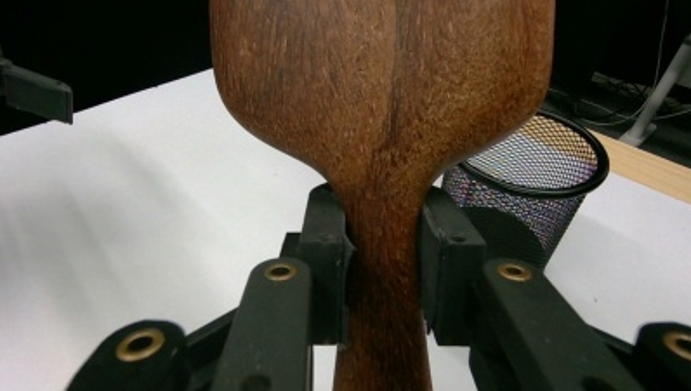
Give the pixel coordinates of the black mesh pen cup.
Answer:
(526, 186)

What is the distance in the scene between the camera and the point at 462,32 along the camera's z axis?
0.07 meters

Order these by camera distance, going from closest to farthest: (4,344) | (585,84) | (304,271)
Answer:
1. (304,271)
2. (4,344)
3. (585,84)

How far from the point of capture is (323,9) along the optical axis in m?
0.07

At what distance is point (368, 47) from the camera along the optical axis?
0.08 metres

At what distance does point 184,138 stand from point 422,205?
36.7 cm

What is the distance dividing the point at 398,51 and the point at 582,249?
0.28 meters

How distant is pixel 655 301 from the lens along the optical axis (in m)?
0.25

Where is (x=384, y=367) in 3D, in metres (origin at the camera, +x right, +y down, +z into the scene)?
(0.008, 0.037, 0.081)

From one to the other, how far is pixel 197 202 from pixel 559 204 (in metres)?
0.27

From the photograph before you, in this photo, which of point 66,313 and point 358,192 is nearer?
point 358,192

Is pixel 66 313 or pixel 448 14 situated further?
pixel 66 313

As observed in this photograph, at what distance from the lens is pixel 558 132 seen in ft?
0.77

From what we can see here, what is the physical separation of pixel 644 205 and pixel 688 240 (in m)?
0.04

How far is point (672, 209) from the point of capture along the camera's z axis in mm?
310

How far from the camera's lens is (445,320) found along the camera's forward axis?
7.4 cm

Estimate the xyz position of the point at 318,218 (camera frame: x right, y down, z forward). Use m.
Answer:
(-0.006, 0.005, 0.081)

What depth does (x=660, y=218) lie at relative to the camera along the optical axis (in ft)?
0.99
